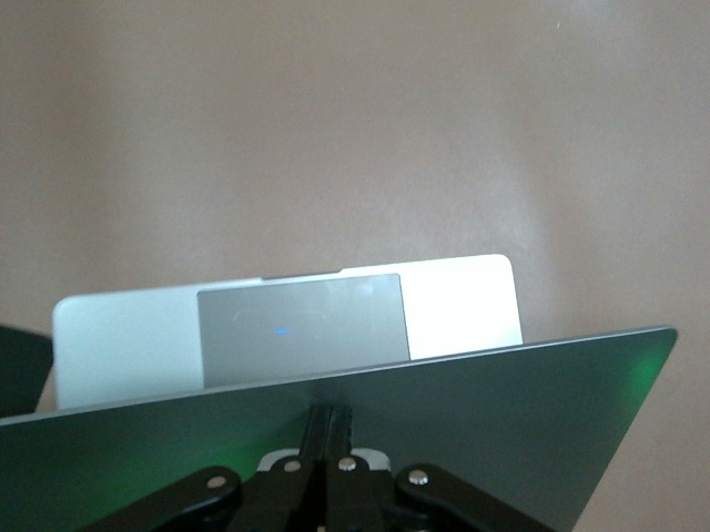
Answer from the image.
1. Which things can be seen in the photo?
Laptop, black gripper, plain brownish surface
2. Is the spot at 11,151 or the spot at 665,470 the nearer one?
The spot at 11,151.
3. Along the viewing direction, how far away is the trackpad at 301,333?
0.283 meters.
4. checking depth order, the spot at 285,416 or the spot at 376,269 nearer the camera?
The spot at 285,416.
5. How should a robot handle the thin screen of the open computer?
Gently, by its edges, without squeezing
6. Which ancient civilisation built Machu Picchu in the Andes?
Machu Picchu was built by the Inca.
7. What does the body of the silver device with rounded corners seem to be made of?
It seems to be made of smooth, silver-coloured metal.
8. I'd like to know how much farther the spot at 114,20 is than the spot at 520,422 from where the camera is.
0.110 meters.
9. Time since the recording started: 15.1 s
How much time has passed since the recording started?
15.1 s
